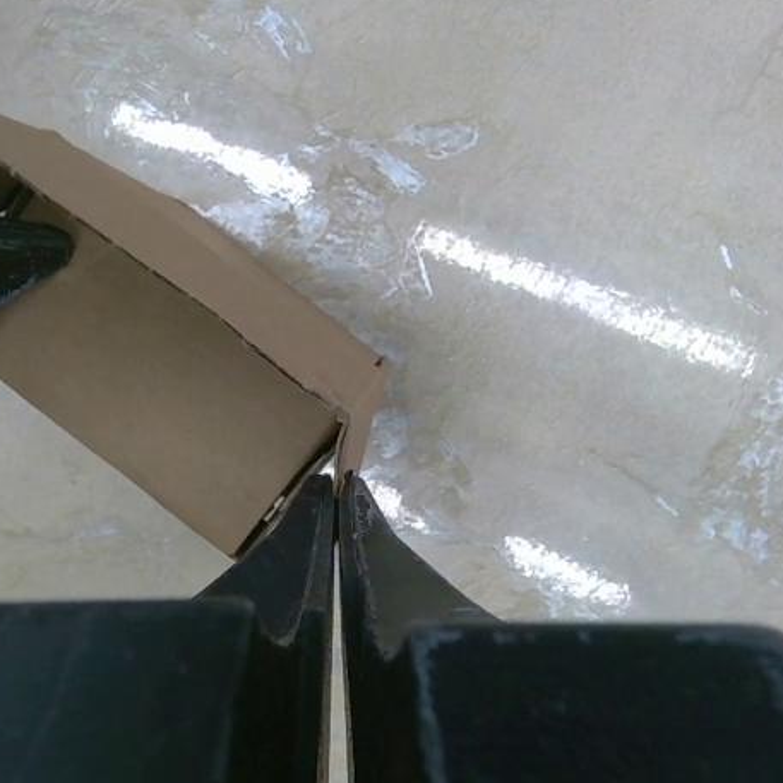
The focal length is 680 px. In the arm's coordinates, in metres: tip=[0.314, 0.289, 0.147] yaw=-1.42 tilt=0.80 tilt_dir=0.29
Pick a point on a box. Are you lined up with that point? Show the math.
Box: at (179, 360)
Where the gripper would land if lowered vertically: (385, 425)
Offset right in the image ≈ -0.048 m
Offset up in the image ≈ 0.028 m
Image right, in the arm's axes = (cos(yaw), sin(yaw)) = (cos(-1.42), sin(-1.42)) = (0.150, -0.989)
Image up, in the arm's axes = (-sin(yaw), cos(yaw)) = (0.989, 0.150)
Move = offset right × image right + offset up × image up = -0.048 × (0.150, -0.989) + 0.028 × (0.989, 0.150) = (0.020, 0.052) m
Target = tip + move = (0.314, 0.289) + (0.020, 0.052) = (0.334, 0.341) m
Distance to move = √(0.020² + 0.052²) = 0.056 m
Lined up (within 0.02 m)? 0.056 ≥ 0.02, so no
